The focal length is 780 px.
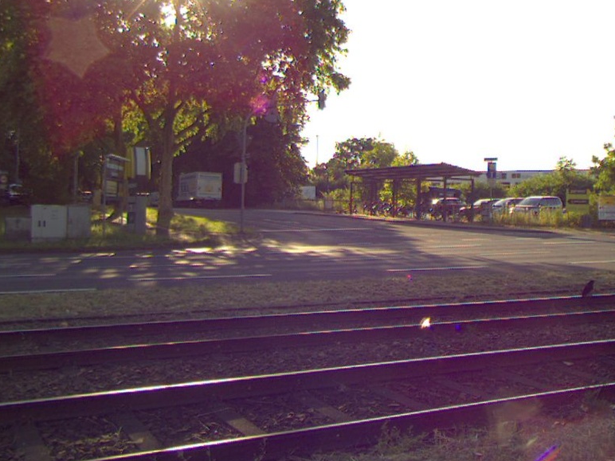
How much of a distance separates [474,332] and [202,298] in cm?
385

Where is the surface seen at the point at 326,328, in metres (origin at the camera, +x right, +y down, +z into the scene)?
(0.22, 1.04, 8.78)

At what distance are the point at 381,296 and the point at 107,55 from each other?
876 inches

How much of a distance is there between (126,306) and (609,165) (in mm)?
41665

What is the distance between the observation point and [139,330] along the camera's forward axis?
30.6 feet

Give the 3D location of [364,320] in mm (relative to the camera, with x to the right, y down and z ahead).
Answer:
(753, 1116, 10191)

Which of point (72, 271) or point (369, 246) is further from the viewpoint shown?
point (369, 246)

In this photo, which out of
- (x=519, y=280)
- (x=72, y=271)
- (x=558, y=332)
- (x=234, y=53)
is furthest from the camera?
(x=234, y=53)

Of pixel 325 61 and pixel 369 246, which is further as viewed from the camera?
pixel 325 61

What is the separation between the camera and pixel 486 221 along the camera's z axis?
1638 inches

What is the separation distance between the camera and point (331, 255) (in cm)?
2121

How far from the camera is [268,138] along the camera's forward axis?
248 feet

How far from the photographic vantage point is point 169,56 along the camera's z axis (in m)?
38.0

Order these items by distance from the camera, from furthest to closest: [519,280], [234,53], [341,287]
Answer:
[234,53] → [519,280] → [341,287]

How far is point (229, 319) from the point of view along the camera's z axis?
9928mm

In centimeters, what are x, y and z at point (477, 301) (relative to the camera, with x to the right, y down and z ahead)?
(256, 102, 1170)

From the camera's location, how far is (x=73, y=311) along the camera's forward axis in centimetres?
983

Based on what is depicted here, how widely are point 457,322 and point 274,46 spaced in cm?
3219

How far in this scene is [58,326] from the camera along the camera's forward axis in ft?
29.6

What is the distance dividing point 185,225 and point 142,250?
11.1 metres

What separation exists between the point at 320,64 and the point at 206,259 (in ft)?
100

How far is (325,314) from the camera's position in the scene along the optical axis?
10430 mm
